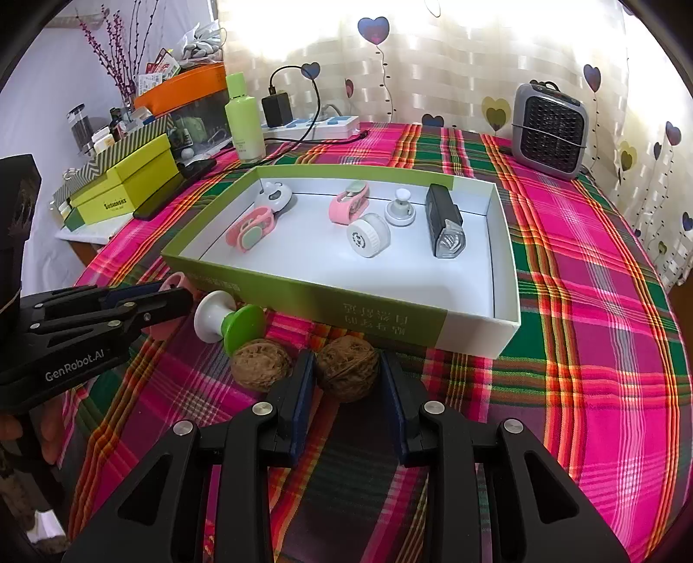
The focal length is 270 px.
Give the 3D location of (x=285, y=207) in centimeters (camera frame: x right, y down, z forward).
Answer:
(-5.8, -8.1, 24.8)

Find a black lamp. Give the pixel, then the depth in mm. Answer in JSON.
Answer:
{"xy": [444, 221], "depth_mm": 166}

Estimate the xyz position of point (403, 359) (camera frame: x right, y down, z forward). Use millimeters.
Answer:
(31, 37, 136)

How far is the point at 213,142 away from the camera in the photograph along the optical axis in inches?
20.19

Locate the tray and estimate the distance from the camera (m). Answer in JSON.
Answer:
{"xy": [390, 320], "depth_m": 0.130}

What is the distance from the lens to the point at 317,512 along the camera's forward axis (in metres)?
0.09

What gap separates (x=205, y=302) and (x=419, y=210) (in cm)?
18.5

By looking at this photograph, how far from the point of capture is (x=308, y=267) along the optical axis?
19.0 cm

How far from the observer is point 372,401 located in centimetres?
12.4

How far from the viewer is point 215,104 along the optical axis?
0.45 meters

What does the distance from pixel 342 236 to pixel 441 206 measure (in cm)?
8.0

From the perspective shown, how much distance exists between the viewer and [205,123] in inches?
18.35

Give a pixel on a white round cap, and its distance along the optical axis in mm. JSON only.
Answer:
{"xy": [367, 236], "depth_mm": 174}

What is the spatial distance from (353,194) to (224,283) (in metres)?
0.13

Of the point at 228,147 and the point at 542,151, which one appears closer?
the point at 542,151

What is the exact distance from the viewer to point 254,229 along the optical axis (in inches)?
8.12

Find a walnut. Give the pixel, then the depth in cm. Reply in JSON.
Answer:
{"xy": [347, 368], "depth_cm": 10.7}

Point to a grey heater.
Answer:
(550, 129)

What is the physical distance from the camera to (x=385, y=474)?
0.327ft

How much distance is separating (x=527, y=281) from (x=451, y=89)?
44.6 centimetres

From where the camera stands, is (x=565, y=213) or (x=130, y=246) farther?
(x=130, y=246)

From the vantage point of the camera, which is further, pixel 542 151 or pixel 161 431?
pixel 542 151
